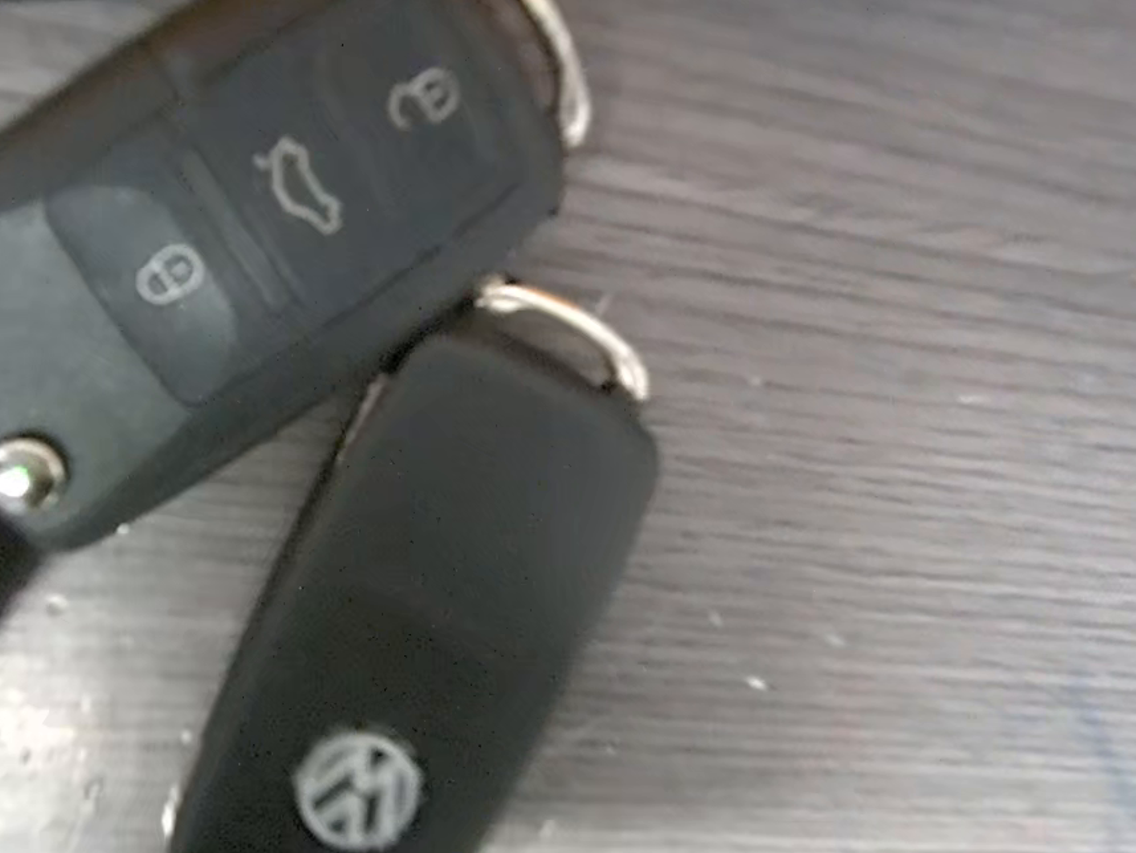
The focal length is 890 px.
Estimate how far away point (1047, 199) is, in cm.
10.9
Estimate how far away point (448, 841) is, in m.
0.09
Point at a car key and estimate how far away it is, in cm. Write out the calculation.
Location: (424, 640)
Edge pixels: (276, 565), (559, 702)
Apparent size = sqrt((559 - 276)^2 + (702 - 565)^2) = 314 px
True size ≈ 3.2 cm
Depth = focal length * true size / apparent size = 890 * 3.2 / 314 = 9.1 cm
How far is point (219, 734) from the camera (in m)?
0.09
